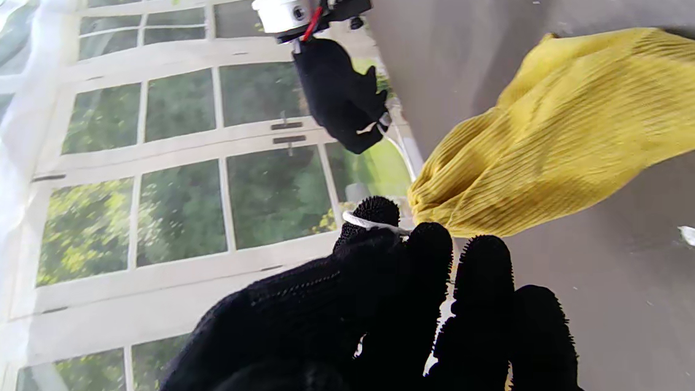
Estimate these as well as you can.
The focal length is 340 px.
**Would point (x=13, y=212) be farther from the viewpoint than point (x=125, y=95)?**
No.

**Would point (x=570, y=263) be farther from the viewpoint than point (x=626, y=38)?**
Yes.

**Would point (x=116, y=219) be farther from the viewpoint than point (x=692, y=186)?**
Yes.

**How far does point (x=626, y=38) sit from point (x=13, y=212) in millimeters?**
Point (x=13, y=212) and point (x=626, y=38) sit about 867 millimetres from each other.

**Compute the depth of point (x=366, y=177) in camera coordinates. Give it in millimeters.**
Judging by eye, point (x=366, y=177) is 682 millimetres from the camera.

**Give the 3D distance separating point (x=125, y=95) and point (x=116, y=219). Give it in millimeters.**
The vector from point (x=125, y=95) to point (x=116, y=219) has a length of 306 millimetres.

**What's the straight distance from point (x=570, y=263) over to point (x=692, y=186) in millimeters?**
Point (x=692, y=186) lies at a distance from point (x=570, y=263) of about 144 millimetres.

